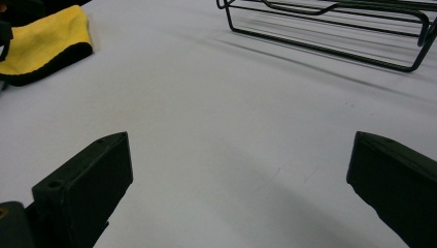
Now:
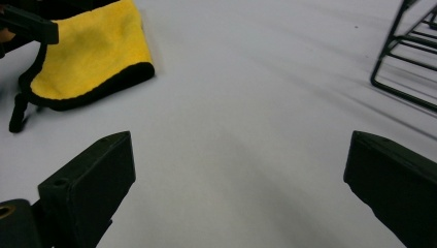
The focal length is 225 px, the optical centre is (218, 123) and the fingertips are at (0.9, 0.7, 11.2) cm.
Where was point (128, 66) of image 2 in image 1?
[70, 46]
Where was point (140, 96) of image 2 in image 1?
[81, 66]
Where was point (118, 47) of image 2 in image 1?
[65, 37]
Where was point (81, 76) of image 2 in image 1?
[36, 59]
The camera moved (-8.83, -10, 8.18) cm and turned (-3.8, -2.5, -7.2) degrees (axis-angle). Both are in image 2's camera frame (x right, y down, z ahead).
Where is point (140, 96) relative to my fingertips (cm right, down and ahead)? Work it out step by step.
Match in image 1: (81, 66)
Lens distortion: small
Without the rotation = (81, 66) rotated by (3.8, 2.5, 7.2) degrees = (100, 35)
Parallax in y = 35 - 96 = -61 px
Pixels from centre = 35 - 123 = -88 px
Depth = (focal length * move down - pixels from centre * move ahead) / parallax = (225 * (-10) - (-88) * 8.18) / (-61) = (-2250 - (-719.84)) / (-61) = -1530.16 / (-61) = 25.1 cm
Right of the camera = (x - centre x) * depth / focal length = (140 - 218) * 25.1 / 225 = -8.7 cm
Down from the camera = (y - centre y) * depth / focal length = (96 - 123) * 25.1 / 225 = -3.0 cm
From the fingertips = (right, down, depth) - fingertips = (-8.7, -3.0, 25.1) - (0.9, 0.7, 11.2) = (-9.6, -3.7, 13.9) cm
Would closing now pinch that exact spot? no
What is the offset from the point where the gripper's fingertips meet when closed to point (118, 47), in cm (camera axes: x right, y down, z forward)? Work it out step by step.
Match in image 1: (65, 37)
Lens distortion: small
Without the rotation = (65, 37) rotated by (3.8, 2.5, 7.2) degrees = (87, 4)
Parallax in y = 4 - 47 = -43 px
Pixels from centre = 4 - 123 = -119 px
Depth = (focal length * move down - pixels from centre * move ahead) / parallax = (225 * (-10) - (-119) * 8.18) / (-43) = (-2250 - (-973.42)) / (-43) = -1276.58 / (-43) = 29.7 cm
Right of the camera ~ -13.4 cm
Down from the camera ~ -10.2 cm
From the fingertips = (right, down, depth) - fingertips = (-13.4, -10.2, 29.7) - (0.9, 0.7, 11.2) = (-14.3, -10.9, 18.5) cm
Would closing now pinch that exact spot? no
